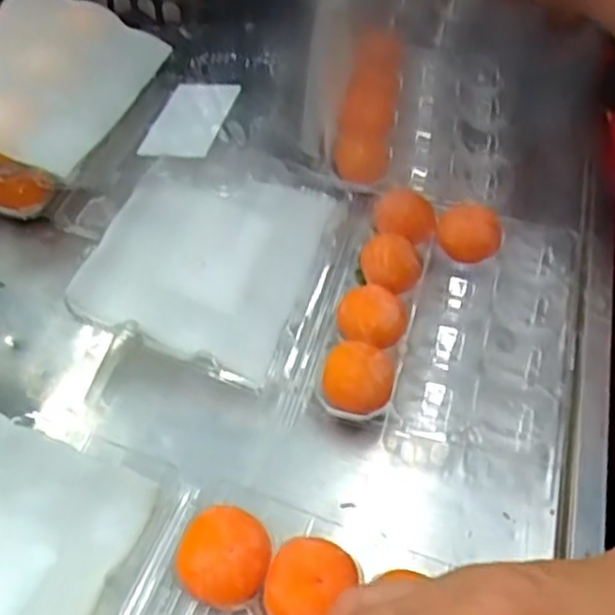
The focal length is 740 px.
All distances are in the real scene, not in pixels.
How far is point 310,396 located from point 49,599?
202 mm

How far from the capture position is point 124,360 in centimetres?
55.1

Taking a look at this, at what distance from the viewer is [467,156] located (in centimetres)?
66.4

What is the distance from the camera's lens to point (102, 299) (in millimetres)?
505

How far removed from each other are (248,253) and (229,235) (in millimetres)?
20

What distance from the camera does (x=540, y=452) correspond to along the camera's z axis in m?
0.495

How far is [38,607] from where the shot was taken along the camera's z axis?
0.421m

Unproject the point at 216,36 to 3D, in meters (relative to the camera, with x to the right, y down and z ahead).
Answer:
(-0.085, -0.253, 0.697)

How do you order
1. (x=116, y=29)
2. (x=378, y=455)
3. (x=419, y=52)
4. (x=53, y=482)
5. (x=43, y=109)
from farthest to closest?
(x=419, y=52) > (x=116, y=29) > (x=43, y=109) > (x=378, y=455) > (x=53, y=482)

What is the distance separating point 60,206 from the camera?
0.598 metres

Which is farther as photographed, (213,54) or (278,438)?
(213,54)

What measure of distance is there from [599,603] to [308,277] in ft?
1.188

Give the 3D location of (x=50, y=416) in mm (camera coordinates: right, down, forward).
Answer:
(-176, 75, 504)

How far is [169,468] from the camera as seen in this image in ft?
1.537

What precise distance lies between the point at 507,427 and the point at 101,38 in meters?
0.465

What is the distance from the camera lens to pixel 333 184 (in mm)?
626

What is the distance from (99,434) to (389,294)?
21.9 centimetres

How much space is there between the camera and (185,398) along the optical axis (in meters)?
0.535

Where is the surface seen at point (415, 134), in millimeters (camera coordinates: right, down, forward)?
(99, -158, 688)

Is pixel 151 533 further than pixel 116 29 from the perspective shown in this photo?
No

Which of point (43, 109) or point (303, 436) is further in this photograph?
point (43, 109)

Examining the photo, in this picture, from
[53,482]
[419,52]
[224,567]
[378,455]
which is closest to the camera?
[224,567]

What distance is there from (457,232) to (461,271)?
0.032m
